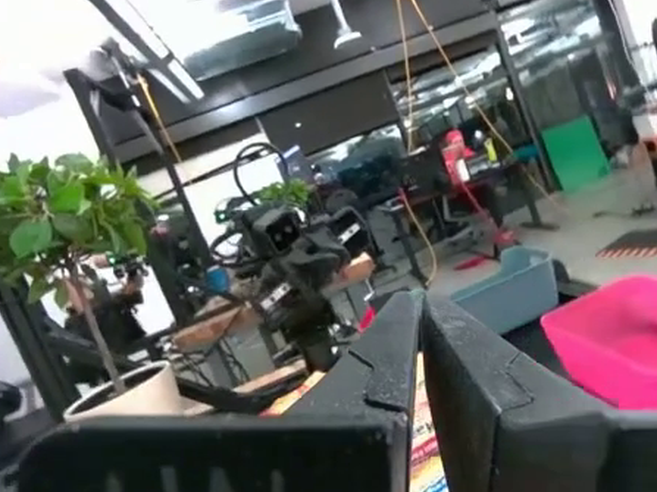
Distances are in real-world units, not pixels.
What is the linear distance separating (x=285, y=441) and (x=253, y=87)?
4.962 metres

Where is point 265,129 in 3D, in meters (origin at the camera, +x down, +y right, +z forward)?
(-1.139, -0.605, 4.770)

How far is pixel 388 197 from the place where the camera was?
491.4 cm

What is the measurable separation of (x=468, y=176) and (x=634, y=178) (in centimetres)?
196.5

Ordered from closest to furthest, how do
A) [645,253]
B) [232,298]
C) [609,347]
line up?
[609,347] → [232,298] → [645,253]

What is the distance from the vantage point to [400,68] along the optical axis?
479.6 centimetres

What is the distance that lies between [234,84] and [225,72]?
0.423ft

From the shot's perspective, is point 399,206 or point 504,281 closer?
point 504,281

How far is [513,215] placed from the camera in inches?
208.78

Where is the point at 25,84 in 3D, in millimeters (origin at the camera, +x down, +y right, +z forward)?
(-685, -1272, 2149)

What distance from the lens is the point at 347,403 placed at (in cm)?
6.1

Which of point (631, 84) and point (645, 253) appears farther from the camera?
point (631, 84)

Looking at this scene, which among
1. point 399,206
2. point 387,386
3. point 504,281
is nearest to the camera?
point 387,386

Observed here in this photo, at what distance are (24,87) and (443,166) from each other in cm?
355.6

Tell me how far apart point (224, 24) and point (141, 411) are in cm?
389.7

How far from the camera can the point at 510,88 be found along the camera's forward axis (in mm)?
4934

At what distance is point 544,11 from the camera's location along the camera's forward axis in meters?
4.897

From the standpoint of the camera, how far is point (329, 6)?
15.350 feet

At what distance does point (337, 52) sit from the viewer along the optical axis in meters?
4.723

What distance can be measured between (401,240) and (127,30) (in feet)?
10.161

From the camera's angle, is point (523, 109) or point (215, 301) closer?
point (215, 301)

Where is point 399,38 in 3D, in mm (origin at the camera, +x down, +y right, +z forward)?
(-2105, 720, 4765)

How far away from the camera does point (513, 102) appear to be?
16.234ft
